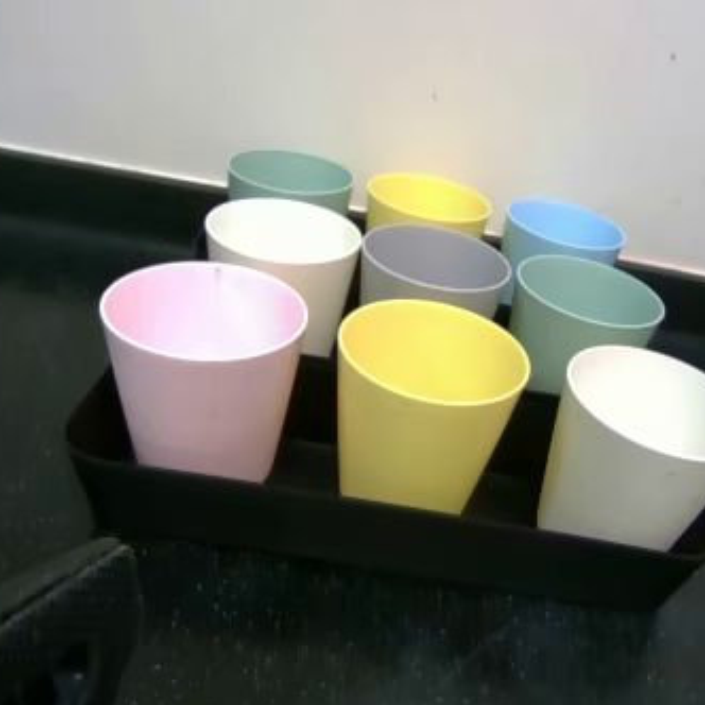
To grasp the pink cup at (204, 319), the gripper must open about 0.066 m.
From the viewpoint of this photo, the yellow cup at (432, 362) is 0.312 m away.
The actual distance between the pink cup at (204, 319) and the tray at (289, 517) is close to 0.096 m.
